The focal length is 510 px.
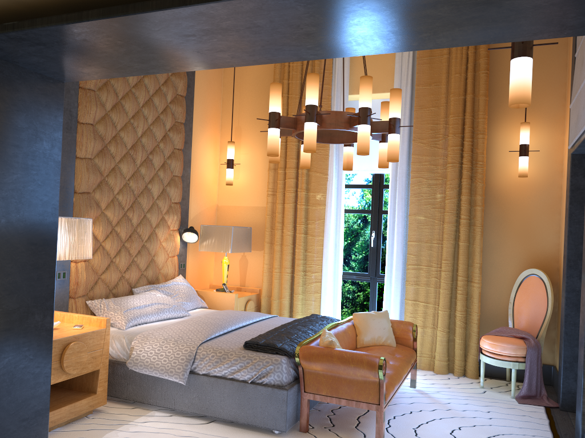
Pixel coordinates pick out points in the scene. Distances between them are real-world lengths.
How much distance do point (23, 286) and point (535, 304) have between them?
4335mm

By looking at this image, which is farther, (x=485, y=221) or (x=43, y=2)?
(x=485, y=221)

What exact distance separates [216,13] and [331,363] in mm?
2408

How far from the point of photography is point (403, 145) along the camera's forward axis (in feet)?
17.8

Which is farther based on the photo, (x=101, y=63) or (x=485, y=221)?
(x=485, y=221)

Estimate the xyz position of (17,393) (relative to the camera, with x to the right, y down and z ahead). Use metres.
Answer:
(-1.30, 0.78, 2.41)

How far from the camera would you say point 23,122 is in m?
2.37

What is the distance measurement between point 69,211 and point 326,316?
8.10ft

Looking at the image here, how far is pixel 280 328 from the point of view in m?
4.09

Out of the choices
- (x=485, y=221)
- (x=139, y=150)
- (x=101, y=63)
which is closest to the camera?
(x=101, y=63)

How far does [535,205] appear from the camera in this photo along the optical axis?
5.08 metres

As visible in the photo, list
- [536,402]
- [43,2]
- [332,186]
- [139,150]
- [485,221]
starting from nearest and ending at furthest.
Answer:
[43,2]
[536,402]
[139,150]
[485,221]
[332,186]

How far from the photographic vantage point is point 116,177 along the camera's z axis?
4.60 meters

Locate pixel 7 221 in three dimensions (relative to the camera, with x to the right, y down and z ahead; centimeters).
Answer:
(-130, -4, 231)

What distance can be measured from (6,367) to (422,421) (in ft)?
9.38

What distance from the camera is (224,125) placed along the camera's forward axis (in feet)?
21.1

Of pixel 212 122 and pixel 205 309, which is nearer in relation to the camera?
pixel 205 309

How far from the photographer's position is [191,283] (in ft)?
19.6

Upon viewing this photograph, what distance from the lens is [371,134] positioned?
379 centimetres

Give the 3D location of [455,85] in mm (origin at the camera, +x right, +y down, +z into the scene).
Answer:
(1666, -1476, 5191)

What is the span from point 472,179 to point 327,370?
279 centimetres

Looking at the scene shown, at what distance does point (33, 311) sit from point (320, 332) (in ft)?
7.02

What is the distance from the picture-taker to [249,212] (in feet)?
20.6
